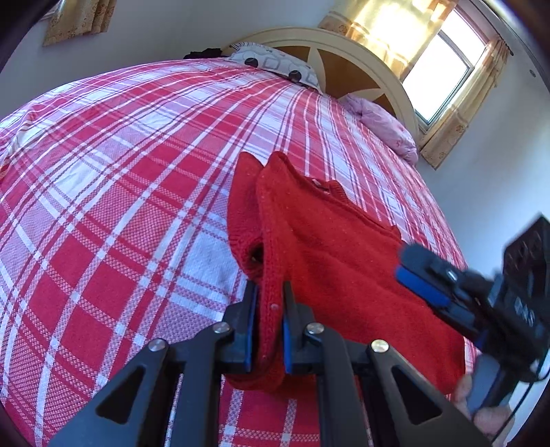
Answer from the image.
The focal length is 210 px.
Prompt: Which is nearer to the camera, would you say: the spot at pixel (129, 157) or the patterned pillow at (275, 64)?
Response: The spot at pixel (129, 157).

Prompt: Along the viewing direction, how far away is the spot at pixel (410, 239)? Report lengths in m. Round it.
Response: About 0.38 m.

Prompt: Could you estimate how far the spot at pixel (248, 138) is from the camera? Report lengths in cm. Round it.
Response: About 31 cm.

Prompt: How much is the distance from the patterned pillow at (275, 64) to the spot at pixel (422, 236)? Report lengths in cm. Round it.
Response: About 116 cm.

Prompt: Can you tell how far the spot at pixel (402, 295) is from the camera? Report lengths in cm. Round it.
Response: About 22 cm.

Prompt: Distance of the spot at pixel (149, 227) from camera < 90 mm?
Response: Nope.

